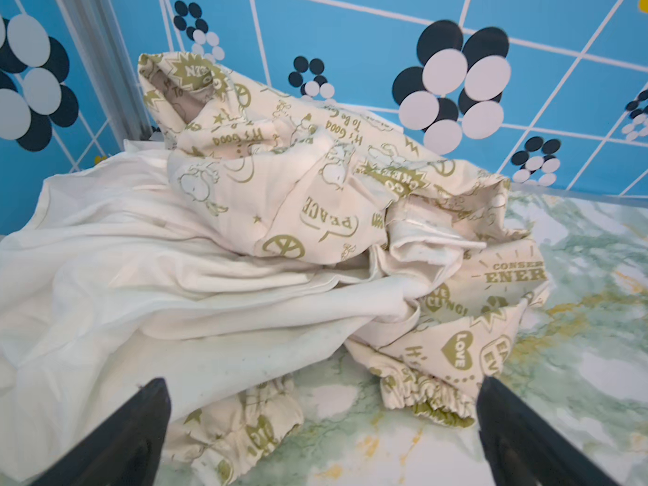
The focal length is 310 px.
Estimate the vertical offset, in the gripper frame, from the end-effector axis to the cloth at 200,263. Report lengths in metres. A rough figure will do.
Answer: 0.04 m down
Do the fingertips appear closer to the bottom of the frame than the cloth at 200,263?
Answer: yes
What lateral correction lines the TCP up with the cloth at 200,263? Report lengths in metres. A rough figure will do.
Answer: 0.09 m left
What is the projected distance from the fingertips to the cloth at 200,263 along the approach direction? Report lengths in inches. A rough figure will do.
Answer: approximately 5 in
